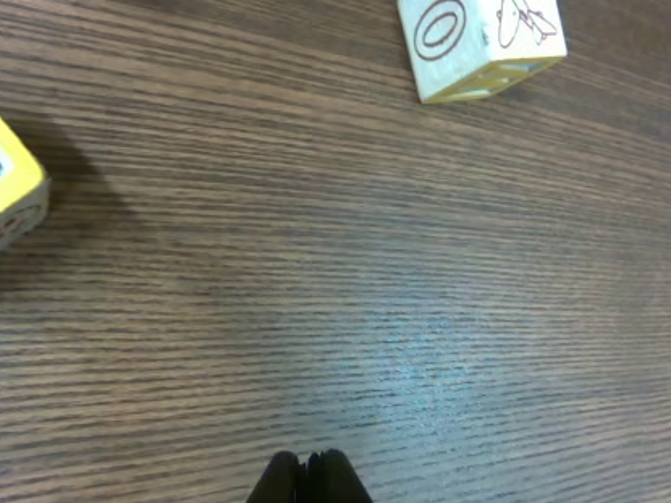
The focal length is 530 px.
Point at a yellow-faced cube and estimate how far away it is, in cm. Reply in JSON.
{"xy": [482, 42], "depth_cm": 13.0}
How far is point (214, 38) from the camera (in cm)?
12.8
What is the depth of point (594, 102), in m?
0.20
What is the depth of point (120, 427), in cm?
11.3
